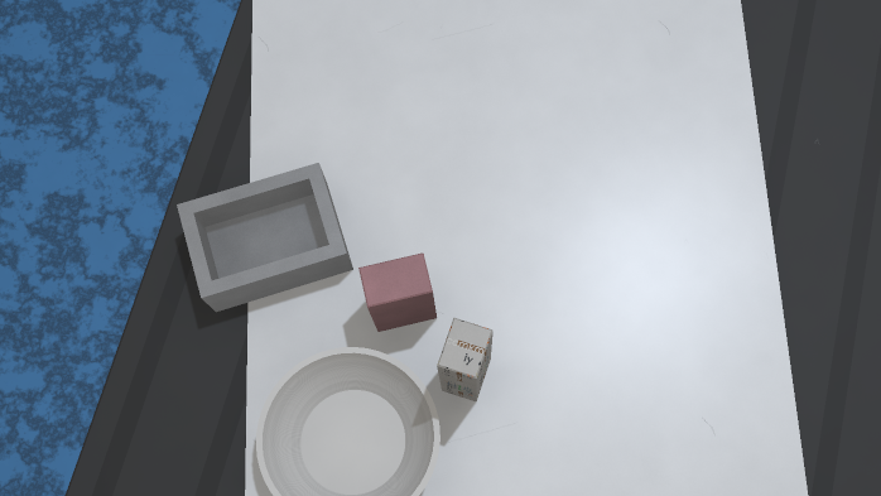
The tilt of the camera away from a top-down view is 18 deg.
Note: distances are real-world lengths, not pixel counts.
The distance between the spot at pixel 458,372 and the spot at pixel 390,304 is 6 cm.
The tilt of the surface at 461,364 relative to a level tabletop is 1 deg.
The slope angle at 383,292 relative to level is 0 deg.
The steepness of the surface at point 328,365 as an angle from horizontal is 55 deg.
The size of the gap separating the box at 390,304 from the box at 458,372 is 2 cm.
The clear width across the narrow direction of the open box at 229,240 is 4 cm.
